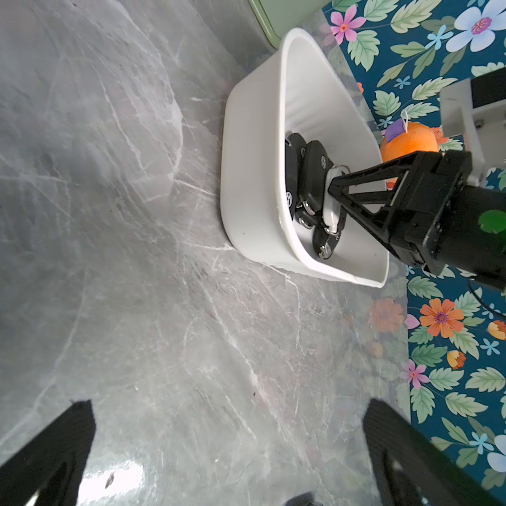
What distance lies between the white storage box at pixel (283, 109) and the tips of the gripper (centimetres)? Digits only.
15.6

